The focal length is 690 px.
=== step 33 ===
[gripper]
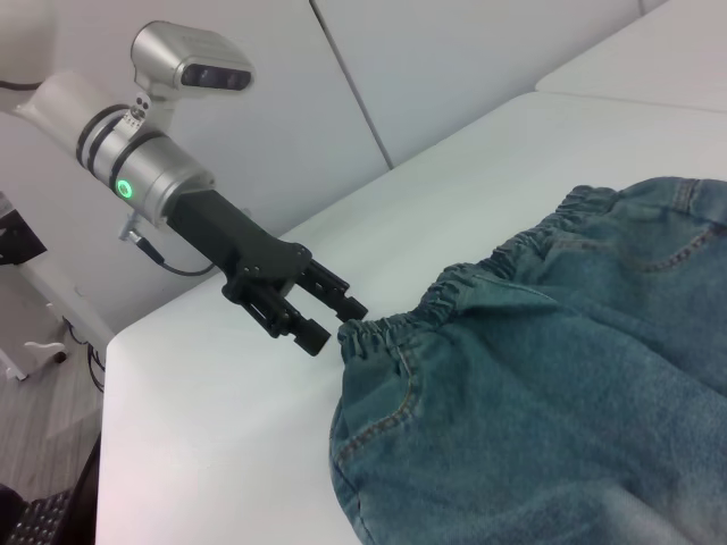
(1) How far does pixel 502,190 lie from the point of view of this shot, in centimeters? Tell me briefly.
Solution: Looks like 65 cm.
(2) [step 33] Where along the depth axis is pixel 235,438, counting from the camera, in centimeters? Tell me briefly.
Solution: Somewhere near 50 cm.
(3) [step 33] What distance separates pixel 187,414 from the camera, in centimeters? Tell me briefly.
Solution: It's 56 cm away.
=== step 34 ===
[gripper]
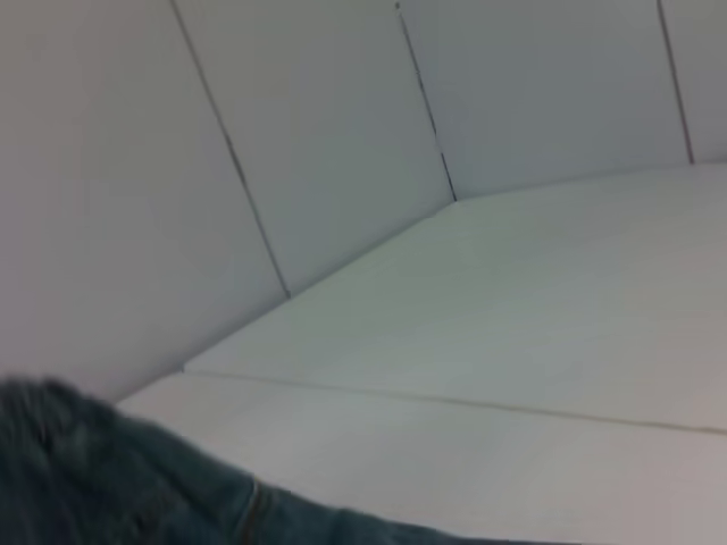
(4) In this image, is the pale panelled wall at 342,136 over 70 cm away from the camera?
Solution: Yes
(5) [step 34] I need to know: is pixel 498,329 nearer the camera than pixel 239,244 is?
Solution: Yes
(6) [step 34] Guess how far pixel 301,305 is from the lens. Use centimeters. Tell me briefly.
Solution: About 86 cm.
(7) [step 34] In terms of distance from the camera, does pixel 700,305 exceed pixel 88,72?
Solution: No
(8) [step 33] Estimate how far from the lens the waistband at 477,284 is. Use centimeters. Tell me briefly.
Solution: Estimated at 47 cm.
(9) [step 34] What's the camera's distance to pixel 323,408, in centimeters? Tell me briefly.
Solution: Roughly 56 cm from the viewpoint.
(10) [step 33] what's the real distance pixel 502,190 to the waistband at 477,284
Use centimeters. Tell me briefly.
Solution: My estimate is 20 cm.
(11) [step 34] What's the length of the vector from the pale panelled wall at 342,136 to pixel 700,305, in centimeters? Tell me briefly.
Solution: Around 55 cm, point to point.
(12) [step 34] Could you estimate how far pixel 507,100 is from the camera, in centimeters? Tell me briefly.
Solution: 97 cm, roughly.
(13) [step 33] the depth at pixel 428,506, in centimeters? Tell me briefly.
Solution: Looks like 35 cm.
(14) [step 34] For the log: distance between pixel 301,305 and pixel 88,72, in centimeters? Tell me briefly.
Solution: Around 35 cm, point to point.
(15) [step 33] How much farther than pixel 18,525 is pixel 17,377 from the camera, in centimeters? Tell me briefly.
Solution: About 194 cm further away.
